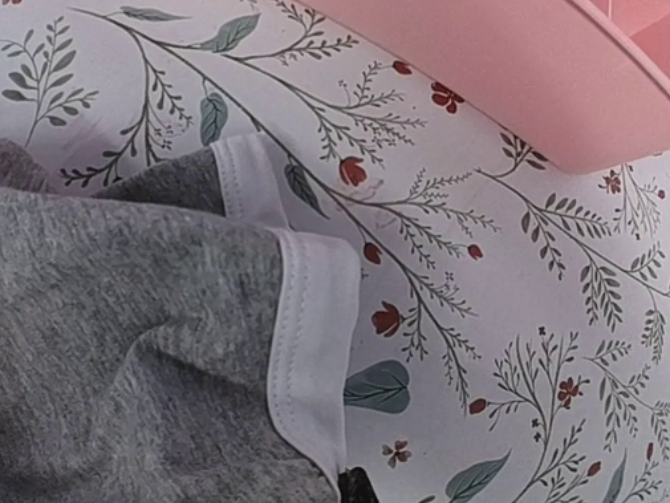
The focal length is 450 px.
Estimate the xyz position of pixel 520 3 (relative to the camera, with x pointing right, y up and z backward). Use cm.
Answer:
(5.9, 7.8, -12.0)

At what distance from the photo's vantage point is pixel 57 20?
0.141 metres

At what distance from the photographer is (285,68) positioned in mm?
165

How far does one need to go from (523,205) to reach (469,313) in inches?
2.24

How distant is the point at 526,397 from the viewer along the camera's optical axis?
0.565ft

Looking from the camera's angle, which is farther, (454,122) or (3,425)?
(454,122)

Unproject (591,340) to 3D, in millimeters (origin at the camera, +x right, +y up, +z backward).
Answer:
(121, -42, -188)

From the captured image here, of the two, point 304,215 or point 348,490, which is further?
point 304,215

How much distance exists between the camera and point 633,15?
18.7 centimetres

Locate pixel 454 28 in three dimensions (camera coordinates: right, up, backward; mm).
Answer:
(44, 81, -146)

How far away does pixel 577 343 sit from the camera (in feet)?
0.607

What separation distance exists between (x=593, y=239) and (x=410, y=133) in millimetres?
108

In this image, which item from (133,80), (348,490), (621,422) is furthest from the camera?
(621,422)

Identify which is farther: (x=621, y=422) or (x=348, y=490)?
(x=621, y=422)

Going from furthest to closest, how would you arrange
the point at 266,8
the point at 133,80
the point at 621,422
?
the point at 621,422
the point at 266,8
the point at 133,80

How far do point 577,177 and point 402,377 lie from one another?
0.135 m

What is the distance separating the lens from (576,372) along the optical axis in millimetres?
182

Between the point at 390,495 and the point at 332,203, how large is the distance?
110 millimetres

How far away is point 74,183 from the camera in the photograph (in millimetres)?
136

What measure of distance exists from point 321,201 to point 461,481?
0.121m

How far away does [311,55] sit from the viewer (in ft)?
0.556

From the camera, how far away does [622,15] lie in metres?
0.190

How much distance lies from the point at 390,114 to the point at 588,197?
0.112m
